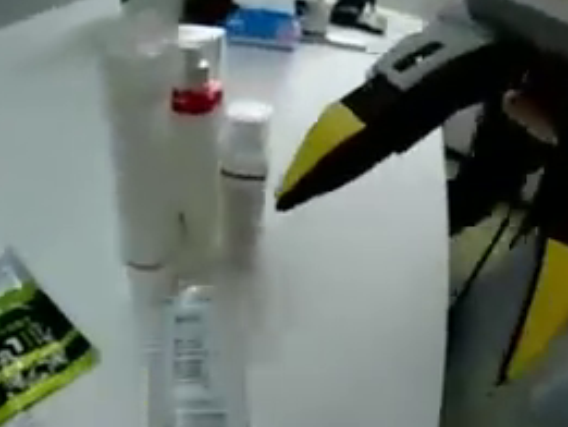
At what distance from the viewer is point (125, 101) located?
0.703 ft

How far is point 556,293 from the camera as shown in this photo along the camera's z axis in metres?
0.131

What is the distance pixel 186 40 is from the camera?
0.864 feet

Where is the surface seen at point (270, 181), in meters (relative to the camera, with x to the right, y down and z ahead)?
(-0.012, -0.030, 0.446)

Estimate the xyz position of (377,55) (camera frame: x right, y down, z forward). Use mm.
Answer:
(211, -351, 959)

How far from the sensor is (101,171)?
1.423ft

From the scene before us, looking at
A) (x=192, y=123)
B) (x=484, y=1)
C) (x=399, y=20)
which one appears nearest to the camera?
(x=484, y=1)

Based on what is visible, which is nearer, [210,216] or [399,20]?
[210,216]

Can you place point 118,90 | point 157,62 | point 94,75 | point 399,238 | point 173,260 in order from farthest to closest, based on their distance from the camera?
point 94,75 → point 399,238 → point 173,260 → point 157,62 → point 118,90

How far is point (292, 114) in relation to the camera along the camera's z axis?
0.596 m

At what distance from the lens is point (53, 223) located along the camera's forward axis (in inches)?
14.14

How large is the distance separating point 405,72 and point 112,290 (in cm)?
23.9

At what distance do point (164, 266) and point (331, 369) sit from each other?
0.414 ft

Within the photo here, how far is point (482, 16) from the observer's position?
0.176 m

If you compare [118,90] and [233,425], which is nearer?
[233,425]

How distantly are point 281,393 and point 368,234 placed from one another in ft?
0.605

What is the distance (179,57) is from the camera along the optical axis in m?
0.263

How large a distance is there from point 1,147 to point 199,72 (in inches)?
13.44

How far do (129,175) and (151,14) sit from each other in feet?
2.727

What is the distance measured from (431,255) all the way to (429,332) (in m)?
0.092

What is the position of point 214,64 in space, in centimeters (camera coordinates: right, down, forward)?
(-3.9, -9.5, 27.8)

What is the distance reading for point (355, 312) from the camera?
0.321 metres

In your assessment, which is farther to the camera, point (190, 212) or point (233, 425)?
point (190, 212)
